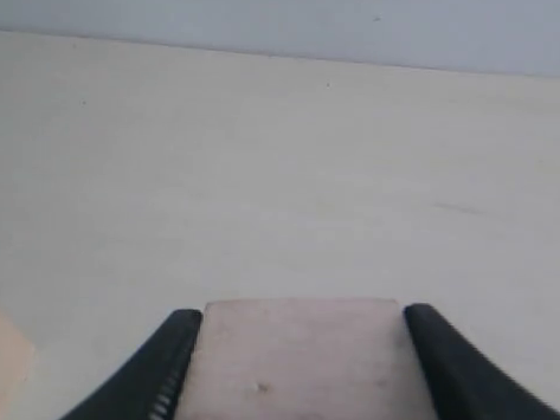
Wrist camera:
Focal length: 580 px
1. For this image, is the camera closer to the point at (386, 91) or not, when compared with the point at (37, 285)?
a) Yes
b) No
b)
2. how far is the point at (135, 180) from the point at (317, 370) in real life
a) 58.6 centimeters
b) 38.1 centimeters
b)
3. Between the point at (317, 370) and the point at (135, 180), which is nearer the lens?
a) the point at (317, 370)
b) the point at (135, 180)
a)
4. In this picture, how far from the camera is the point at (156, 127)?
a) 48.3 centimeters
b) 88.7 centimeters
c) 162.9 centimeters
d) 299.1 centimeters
a)
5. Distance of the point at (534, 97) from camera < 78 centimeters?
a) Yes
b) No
a)
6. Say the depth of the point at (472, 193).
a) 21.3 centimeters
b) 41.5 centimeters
b)
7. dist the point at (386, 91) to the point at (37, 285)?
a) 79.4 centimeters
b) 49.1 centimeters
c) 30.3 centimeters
c)
